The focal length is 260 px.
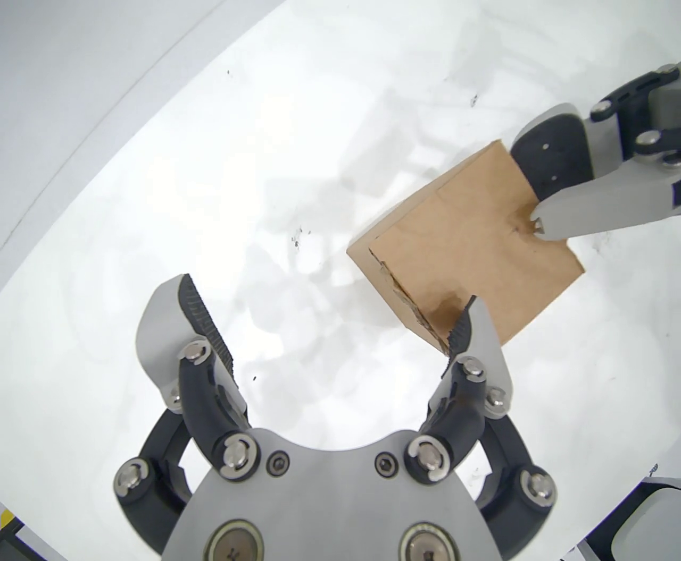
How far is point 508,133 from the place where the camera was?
193mm

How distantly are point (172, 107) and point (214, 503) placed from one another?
0.765ft

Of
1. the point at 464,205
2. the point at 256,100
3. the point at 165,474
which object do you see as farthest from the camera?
the point at 256,100

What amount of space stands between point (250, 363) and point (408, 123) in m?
0.219

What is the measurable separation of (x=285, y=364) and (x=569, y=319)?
24.8 cm

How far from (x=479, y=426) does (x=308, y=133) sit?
0.199 meters

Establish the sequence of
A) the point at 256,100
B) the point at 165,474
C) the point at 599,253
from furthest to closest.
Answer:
the point at 599,253 > the point at 256,100 > the point at 165,474

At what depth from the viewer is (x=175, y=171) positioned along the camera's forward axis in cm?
17.9

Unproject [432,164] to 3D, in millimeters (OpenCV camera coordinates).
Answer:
(77, -94, 192)

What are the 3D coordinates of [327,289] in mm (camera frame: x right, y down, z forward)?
(-3, 1, 195)

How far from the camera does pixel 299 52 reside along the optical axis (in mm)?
177

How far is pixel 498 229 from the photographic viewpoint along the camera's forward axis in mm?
120

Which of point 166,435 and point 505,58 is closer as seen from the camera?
point 166,435

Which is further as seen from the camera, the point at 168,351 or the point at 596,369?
the point at 596,369

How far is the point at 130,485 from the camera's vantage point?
0.063m

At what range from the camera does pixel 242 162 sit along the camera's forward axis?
18.2 cm

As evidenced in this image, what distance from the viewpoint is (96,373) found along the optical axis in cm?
18.8

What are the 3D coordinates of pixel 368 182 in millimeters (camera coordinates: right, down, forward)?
(28, -79, 190)

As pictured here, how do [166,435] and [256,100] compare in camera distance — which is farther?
[256,100]

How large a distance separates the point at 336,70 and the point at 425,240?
156mm

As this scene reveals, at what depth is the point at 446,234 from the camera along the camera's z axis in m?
0.118

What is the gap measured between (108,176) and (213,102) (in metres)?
0.094

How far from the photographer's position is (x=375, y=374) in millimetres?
204
